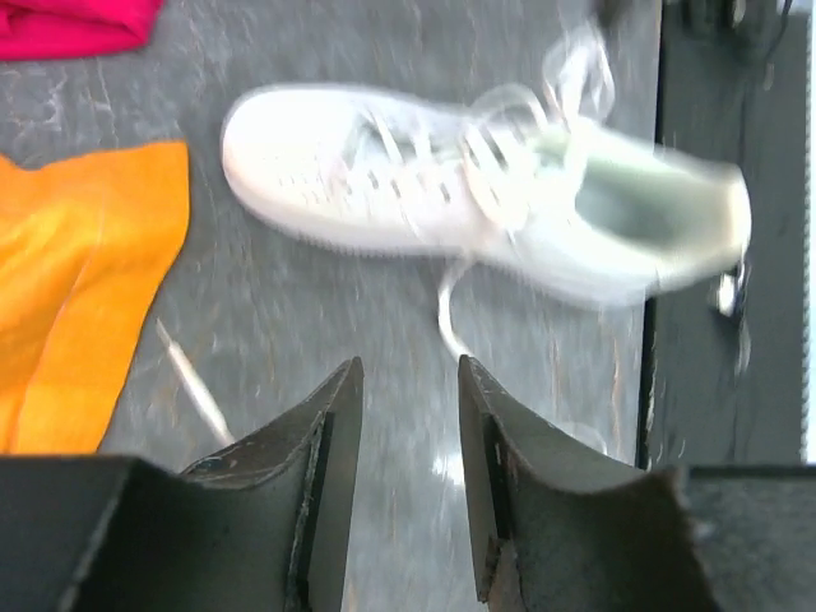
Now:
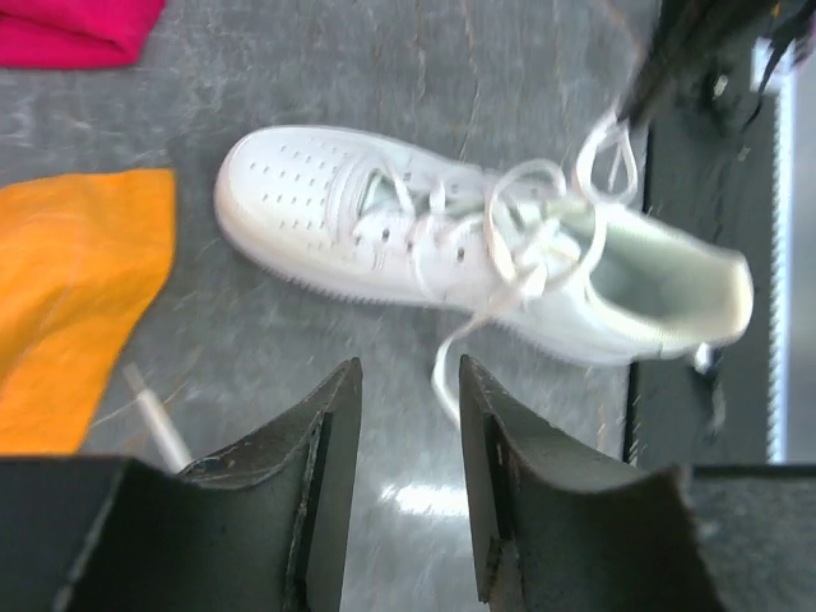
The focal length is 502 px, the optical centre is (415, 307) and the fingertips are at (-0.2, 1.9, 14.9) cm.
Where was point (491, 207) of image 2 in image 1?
[468, 143]
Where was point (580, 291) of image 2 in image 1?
[565, 221]
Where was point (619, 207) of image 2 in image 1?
[599, 129]
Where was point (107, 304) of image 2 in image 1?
[132, 265]
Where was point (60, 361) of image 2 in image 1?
[94, 317]
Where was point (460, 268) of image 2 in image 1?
[449, 210]
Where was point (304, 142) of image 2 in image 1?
[294, 100]
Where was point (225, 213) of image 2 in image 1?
[231, 176]
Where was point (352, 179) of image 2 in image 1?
[341, 131]
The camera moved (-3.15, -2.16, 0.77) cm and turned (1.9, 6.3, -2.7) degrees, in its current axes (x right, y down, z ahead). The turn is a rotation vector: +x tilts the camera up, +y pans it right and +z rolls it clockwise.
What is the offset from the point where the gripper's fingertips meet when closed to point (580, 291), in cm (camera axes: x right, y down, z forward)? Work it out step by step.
In image 1: (565, 221)
Lens distortion: small
With the camera's turn undone = (565, 221) rotated by (-1.9, -6.3, 2.7) degrees = (509, 246)
Parallax in x = 509 - 580 = -71 px
Pixels from centre = 509 - 415 = 94 px
Depth = (focal length * move right - pixels from centre * move ahead) / parallax = (502 * (-3.15) - 94 * 0.77) / (-71) = (-1581.3 - 72.38) / (-71) = -1653.68 / (-71) = 23.3 cm
Right of the camera = (x - centre x) * depth / focal length = (580 - 415) * 23.3 / 502 = 7.7 cm
Down from the camera = (y - centre y) * depth / focal length = (291 - 307) * 23.3 / 502 = -0.7 cm
From the fingertips = (right, down, depth) - fingertips = (7.7, -0.7, 23.3) - (-0.2, 1.9, 14.9) = (7.9, -2.6, 8.4) cm
Between the fingers? no
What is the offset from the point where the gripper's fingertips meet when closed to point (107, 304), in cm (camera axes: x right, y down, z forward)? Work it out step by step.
In image 1: (132, 265)
Lens distortion: small
With the camera's turn undone = (132, 265) rotated by (-1.9, -6.3, 2.7) degrees = (57, 264)
Parallax in x = 57 - 107 = -50 px
Pixels from centre = 57 - 415 = -358 px
Depth = (focal length * move right - pixels from centre * move ahead) / parallax = (502 * (-3.15) - (-358) * 0.77) / (-50) = (-1581.3 - (-275.66)) / (-50) = -1305.64 / (-50) = 26.1 cm
Right of the camera: about -16.2 cm
Down from the camera: about -0.2 cm
From the fingertips = (right, down, depth) - fingertips = (-16.2, -0.2, 26.1) - (-0.2, 1.9, 14.9) = (-16.0, -2.1, 11.2) cm
Between the fingers? no
